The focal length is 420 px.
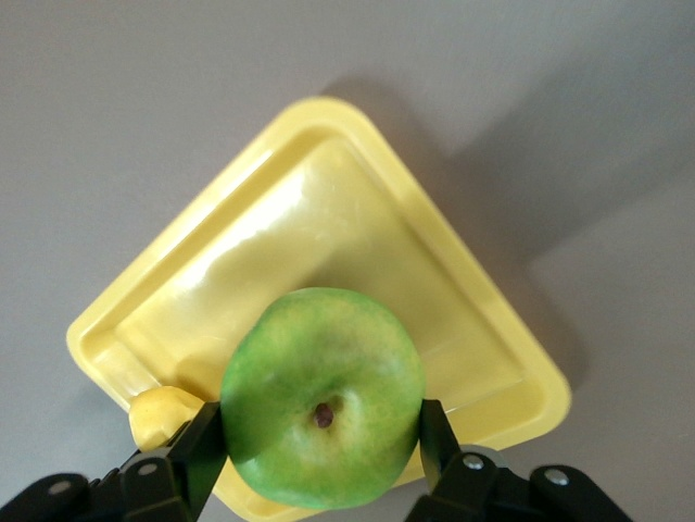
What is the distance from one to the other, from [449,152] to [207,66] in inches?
6.16

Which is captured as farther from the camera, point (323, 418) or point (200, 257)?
point (200, 257)

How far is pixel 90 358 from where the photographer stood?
1.193ft

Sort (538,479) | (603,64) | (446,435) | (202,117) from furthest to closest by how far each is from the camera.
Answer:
(202,117)
(603,64)
(446,435)
(538,479)

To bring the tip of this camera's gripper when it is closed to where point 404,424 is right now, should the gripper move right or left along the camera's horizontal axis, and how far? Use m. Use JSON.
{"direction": "right", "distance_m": 0.029}

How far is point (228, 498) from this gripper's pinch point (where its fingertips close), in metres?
0.32

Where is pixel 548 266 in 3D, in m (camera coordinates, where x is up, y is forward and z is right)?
(-0.003, 0.260, 0.124)

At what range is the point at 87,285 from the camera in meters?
0.36

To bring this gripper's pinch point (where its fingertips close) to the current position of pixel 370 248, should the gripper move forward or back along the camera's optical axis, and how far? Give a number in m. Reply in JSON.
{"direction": "forward", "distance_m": 0.115}

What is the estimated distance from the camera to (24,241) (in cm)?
35.6

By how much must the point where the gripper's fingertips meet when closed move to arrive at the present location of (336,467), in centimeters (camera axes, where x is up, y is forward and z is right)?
(-0.5, -3.1, 0.6)

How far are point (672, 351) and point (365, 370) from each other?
0.786 feet

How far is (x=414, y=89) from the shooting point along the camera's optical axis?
236mm

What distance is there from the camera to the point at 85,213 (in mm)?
328

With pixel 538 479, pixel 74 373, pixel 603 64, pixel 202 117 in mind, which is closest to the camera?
pixel 538 479

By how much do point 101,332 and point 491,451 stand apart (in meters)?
0.33

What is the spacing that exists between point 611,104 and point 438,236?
0.11 metres

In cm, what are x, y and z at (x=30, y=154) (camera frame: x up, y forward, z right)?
(8.2, 31.6, -24.3)

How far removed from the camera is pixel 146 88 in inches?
10.74

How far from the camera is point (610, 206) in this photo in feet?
0.78

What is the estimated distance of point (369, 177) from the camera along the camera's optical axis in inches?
10.07

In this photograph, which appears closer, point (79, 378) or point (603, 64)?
point (603, 64)

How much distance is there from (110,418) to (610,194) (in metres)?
0.49

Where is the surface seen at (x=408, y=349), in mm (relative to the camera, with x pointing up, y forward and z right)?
(-30, 145, 20)

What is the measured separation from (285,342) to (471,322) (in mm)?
182

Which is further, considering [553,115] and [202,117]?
[202,117]

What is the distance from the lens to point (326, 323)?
13.8 cm
